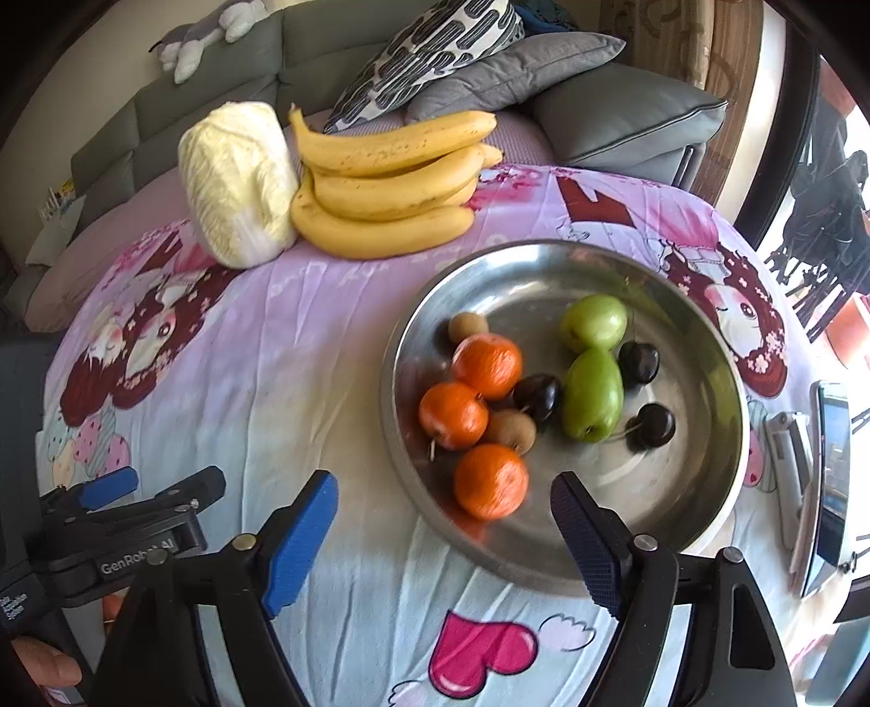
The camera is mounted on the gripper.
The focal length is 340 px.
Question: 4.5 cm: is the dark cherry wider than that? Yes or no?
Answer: no

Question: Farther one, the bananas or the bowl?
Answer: the bananas

